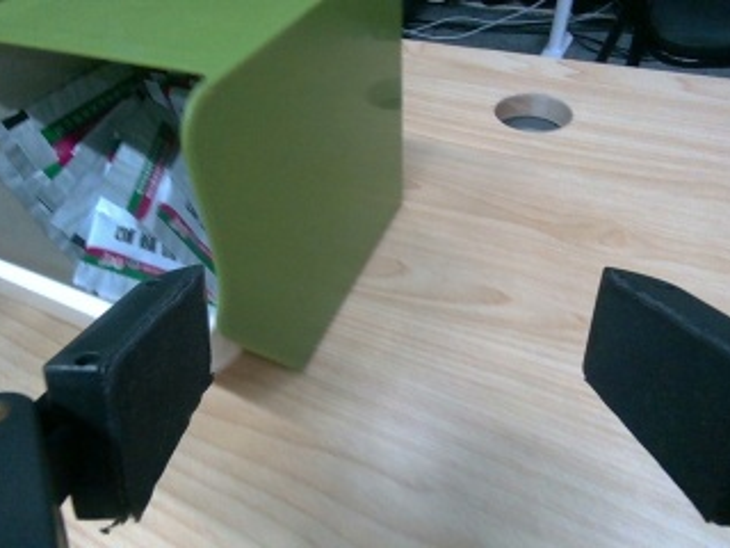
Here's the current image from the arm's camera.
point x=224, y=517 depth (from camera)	170 mm
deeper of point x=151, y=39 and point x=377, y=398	point x=377, y=398
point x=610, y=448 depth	179 mm
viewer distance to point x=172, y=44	130 mm
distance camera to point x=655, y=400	80 mm
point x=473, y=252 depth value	250 mm
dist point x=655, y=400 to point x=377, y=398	129 mm
